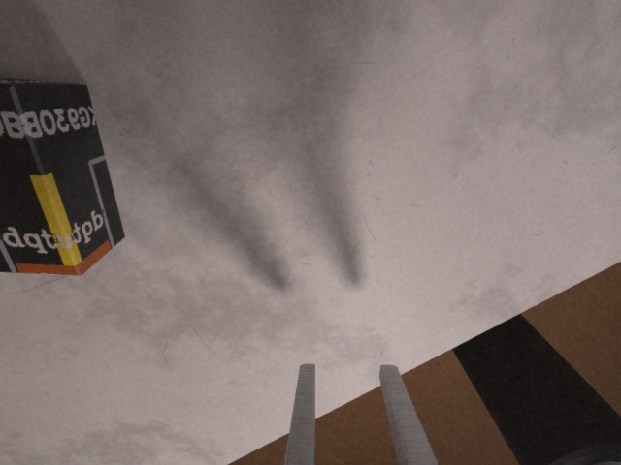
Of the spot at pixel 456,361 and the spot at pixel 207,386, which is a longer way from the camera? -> the spot at pixel 456,361
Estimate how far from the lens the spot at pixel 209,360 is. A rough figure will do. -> roughly 7 inches
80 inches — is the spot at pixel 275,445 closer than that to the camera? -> yes
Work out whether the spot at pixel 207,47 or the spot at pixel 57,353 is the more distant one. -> the spot at pixel 57,353
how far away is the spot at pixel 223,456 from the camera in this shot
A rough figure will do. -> roughly 9 inches
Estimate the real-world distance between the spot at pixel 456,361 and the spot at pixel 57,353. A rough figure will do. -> roughly 56 inches
